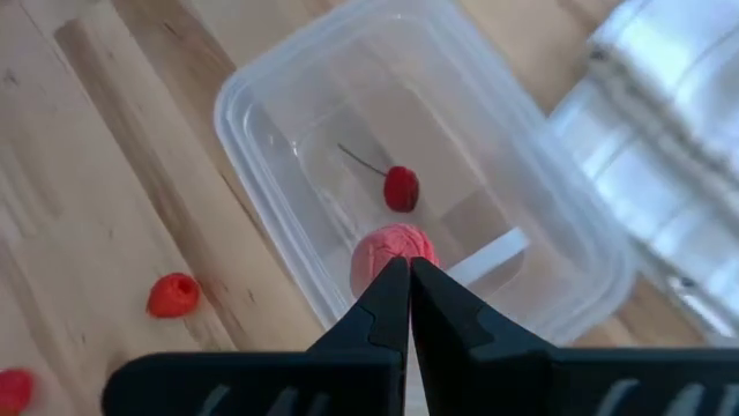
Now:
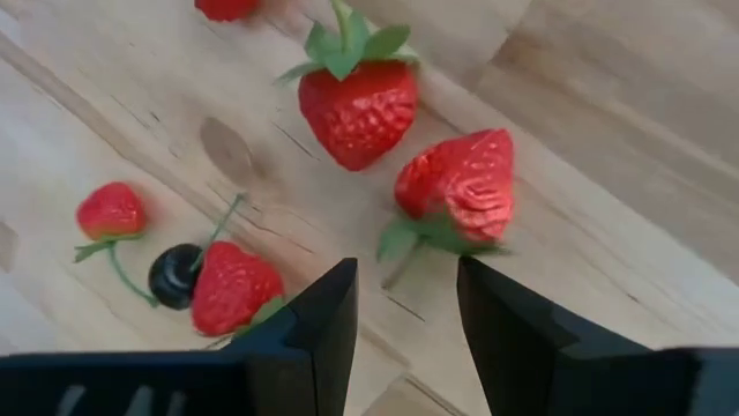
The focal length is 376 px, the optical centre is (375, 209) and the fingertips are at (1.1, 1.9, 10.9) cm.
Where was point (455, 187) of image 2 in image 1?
out of view
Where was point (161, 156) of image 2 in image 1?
[72, 366]
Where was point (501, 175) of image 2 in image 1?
out of view
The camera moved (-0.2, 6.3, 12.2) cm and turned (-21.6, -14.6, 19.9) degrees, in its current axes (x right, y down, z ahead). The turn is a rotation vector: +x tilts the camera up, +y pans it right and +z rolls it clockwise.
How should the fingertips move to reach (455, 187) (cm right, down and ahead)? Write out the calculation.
Match in image 1: out of view, so can't triangulate
Depth by eye ~ 9.0 cm
Right of the camera = (x - centre x) * depth / focal length = (455 - 375) * 9.0 / 376 = 1.9 cm
Down from the camera = (y - centre y) * depth / focal length = (187 - 209) * 9.0 / 376 = -0.5 cm
From the fingertips = (right, down, depth) - fingertips = (1.9, -0.5, 9.0) - (1.1, 1.9, 10.9) = (0.8, -2.4, -1.9) cm
Between the fingers? no
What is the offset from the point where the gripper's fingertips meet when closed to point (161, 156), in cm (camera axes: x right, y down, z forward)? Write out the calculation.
Match in image 1: (72, 366)
Lens distortion: small
With the camera's turn undone = (72, 366) rotated by (21.6, 14.6, -19.9) degrees = (257, 265)
Disparity in y = 265 - 156 = 109 px
Pixels from centre = 265 - 209 = 56 px
Depth = (focal length * move down - pixels from centre * move ahead) / disparity = (376 * 6.3 - 56 * 12.2) / 109 = (2368.8 - 683.2) / 109 = 1685.6 / 109 = 15.5 cm
Right of the camera = (x - centre x) * depth / focal length = (161 - 375) * 15.5 / 376 = -8.8 cm
Down from the camera = (y - centre y) * depth / focal length = (156 - 209) * 15.5 / 376 = -2.2 cm
From the fingertips = (right, down, depth) - fingertips = (-8.8, -2.2, 15.5) - (1.1, 1.9, 10.9) = (-9.9, -4.1, 4.6) cm
Between the fingers? no
